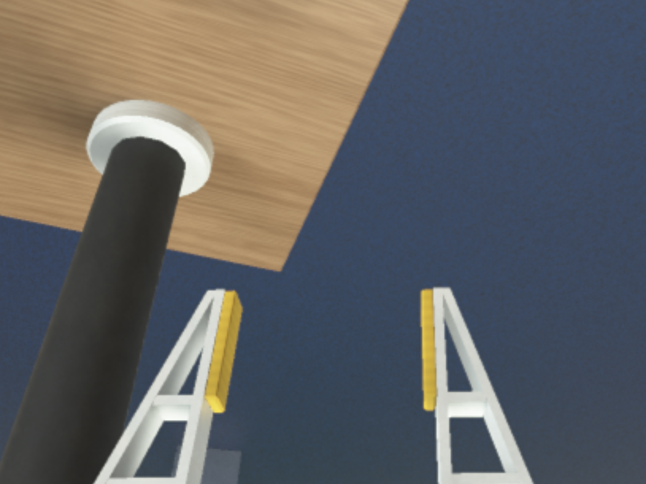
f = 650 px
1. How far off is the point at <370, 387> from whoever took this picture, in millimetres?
approx. 2722 millimetres
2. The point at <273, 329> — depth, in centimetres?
approx. 235.8 centimetres
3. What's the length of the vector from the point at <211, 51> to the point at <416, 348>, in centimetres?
approx. 209.1 centimetres
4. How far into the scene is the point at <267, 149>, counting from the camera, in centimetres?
approx. 53.1 centimetres
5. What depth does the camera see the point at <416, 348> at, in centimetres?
approx. 243.5 centimetres
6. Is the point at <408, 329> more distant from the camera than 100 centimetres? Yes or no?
yes
